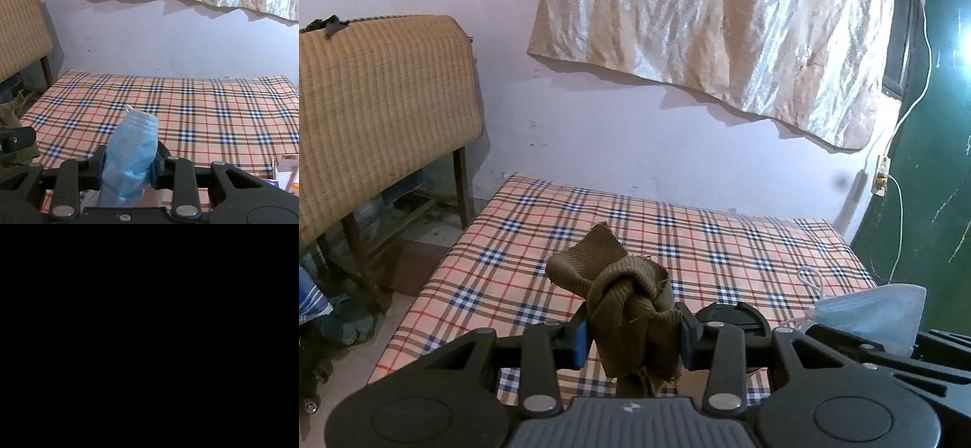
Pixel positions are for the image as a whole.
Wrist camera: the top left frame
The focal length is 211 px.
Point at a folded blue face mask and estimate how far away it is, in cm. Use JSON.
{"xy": [131, 153], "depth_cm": 10.1}
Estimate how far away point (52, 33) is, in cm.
123.8
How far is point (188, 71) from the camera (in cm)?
110.6
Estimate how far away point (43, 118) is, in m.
0.553
